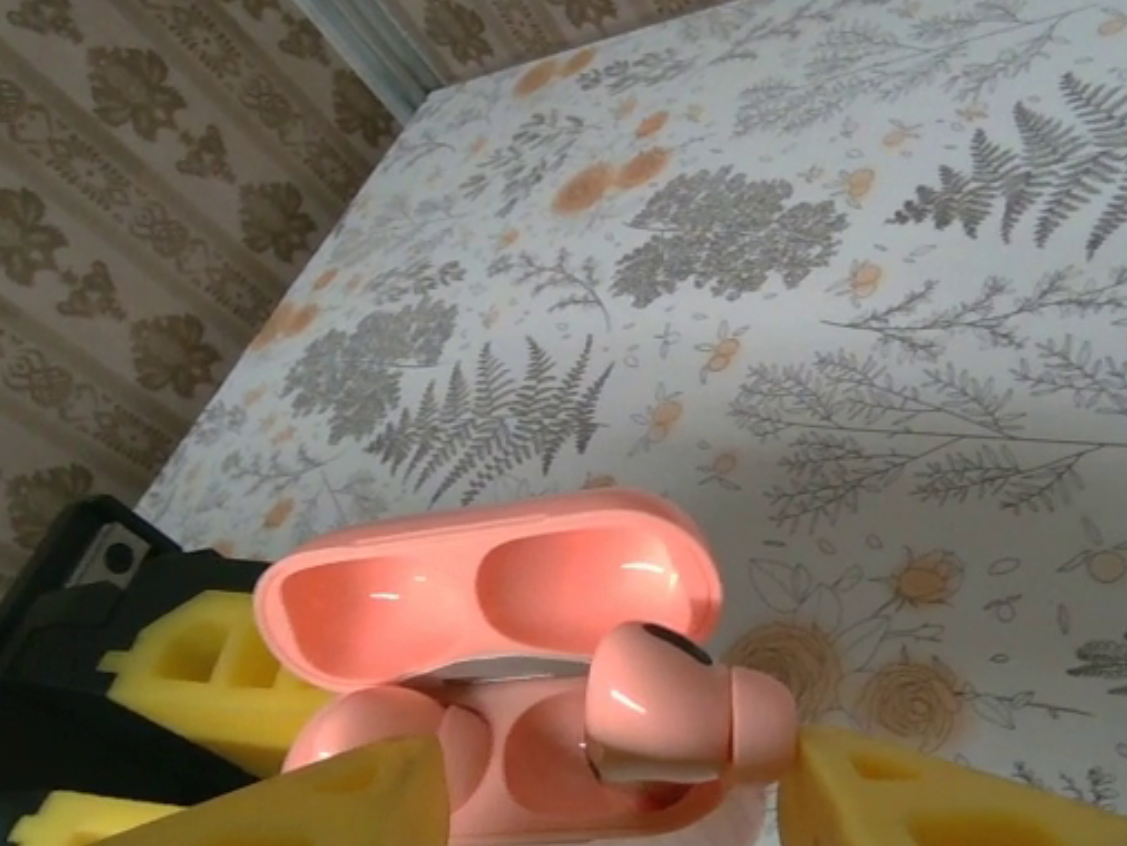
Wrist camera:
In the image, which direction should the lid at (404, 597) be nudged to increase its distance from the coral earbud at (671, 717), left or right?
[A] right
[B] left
[B] left

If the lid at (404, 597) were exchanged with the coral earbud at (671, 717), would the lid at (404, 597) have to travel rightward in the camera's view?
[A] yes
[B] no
[A] yes

